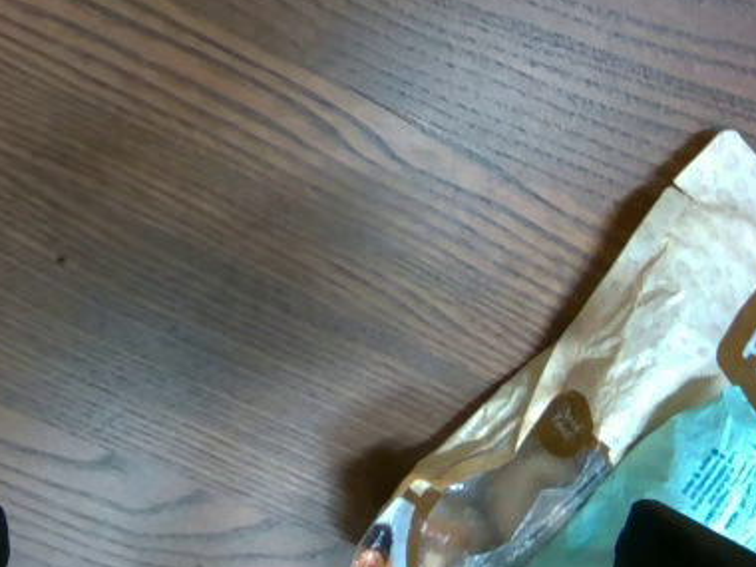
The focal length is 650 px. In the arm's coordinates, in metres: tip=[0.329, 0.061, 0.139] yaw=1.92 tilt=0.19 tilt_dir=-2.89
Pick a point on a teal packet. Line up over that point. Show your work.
Teal packet: pixel (711, 466)
Going straight down, the gripper lands at: (293, 288)
Gap right in the picture ≈ 0.130 m
Gap up in the picture ≈ -0.042 m
Picture right, in the arm's axes = (cos(yaw), sin(yaw)) = (cos(1.92), sin(1.92)) = (-0.342, 0.940)
Picture up, in the arm's axes = (-sin(yaw), cos(yaw)) = (-0.940, -0.342)
Move = gap right · picture right + gap up · picture up = 0.130 · (-0.342, 0.940) + (-0.042) · (-0.940, -0.342) = (-0.005, 0.137) m
Goal = tip + move = (0.329, 0.061) + (-0.005, 0.137) = (0.324, 0.198) m
Length of the move = √((-0.005)² + 0.137²) = 0.137 m
Lined up already (within 0.02 m)? 0.137 ≥ 0.02, so no
